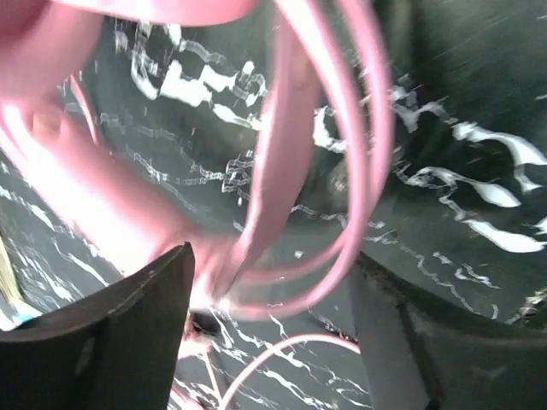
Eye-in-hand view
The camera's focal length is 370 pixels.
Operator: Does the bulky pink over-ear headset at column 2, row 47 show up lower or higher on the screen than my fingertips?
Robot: Higher.
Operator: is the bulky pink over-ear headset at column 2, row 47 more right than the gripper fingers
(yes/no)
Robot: No.
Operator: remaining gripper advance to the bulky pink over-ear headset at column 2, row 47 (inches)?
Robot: Roughly 2.2in.
